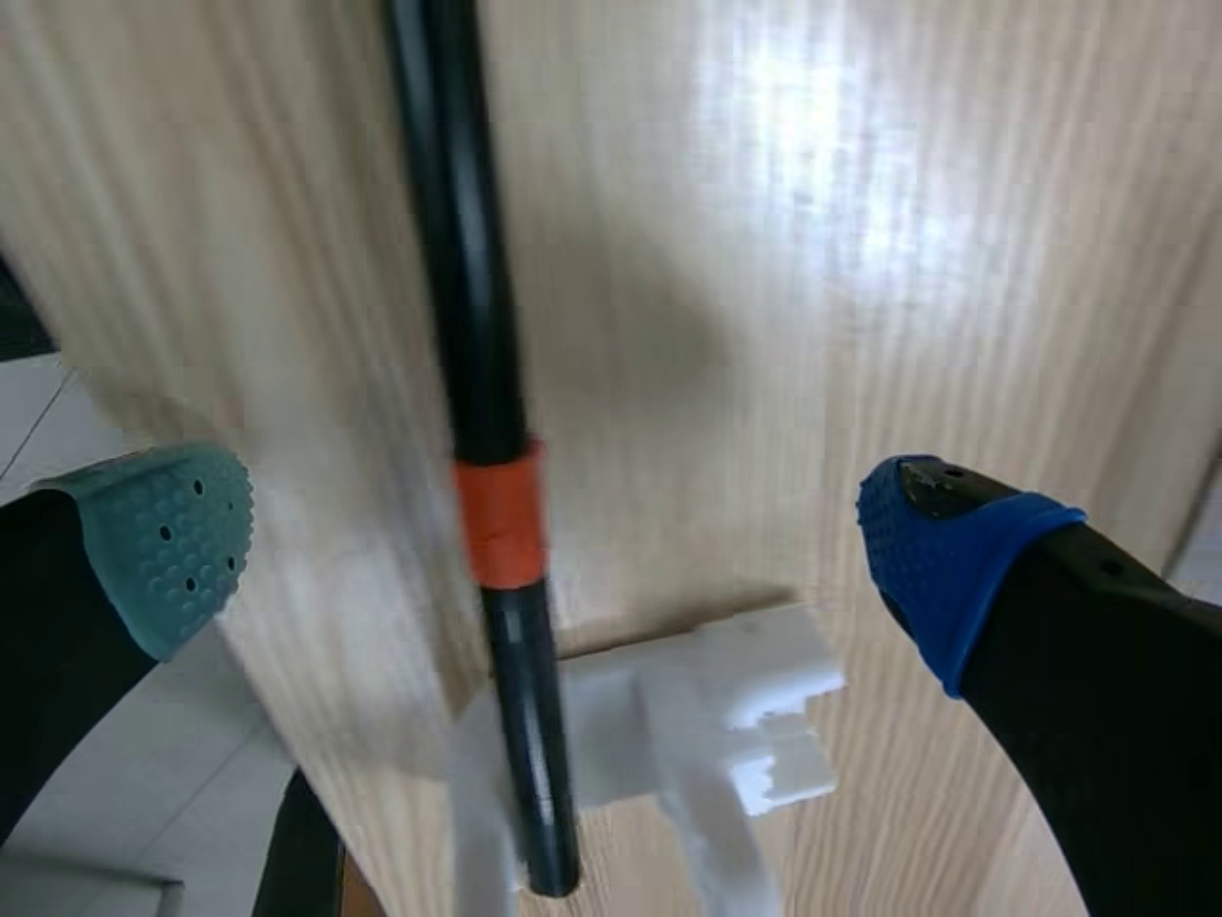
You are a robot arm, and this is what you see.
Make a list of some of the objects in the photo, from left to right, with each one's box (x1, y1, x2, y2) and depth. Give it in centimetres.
black rod: [391, 0, 580, 898], 8.1 cm
white plastic holder: [449, 604, 844, 917], 15.3 cm

